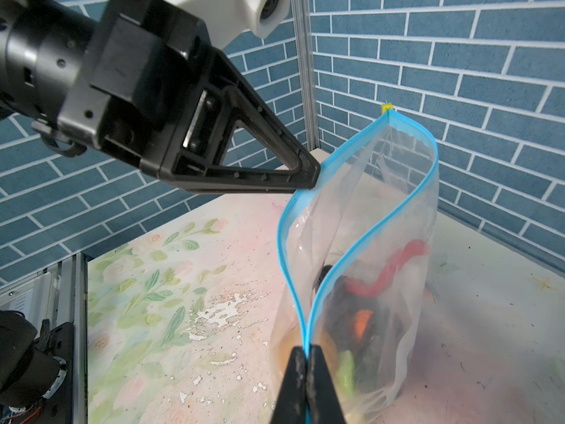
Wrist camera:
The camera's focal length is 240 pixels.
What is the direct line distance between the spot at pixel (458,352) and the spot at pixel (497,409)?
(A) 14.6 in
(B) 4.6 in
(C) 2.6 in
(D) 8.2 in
(C) 2.6 in
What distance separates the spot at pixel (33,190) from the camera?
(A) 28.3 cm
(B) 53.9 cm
(B) 53.9 cm
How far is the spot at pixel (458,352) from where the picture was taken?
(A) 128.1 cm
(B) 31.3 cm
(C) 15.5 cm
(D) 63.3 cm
(B) 31.3 cm
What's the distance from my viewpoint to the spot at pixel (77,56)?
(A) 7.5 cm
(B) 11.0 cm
(B) 11.0 cm
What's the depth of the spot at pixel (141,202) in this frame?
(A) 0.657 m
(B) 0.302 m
(A) 0.657 m
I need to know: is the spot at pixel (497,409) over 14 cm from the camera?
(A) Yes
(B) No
(A) Yes
